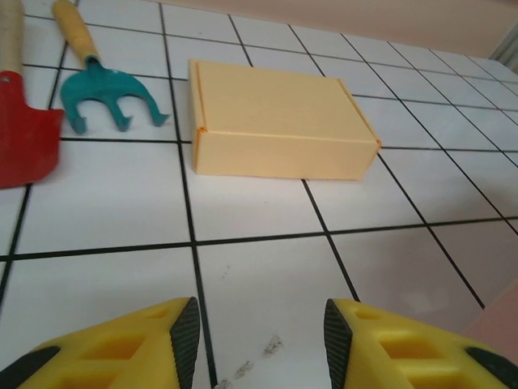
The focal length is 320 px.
Using camera axes x right, y down, z forward, what displacement in centimetres would take the gripper's fingertips to the red toy shovel?
Answer:
(-16.2, -8.0, 13.0)
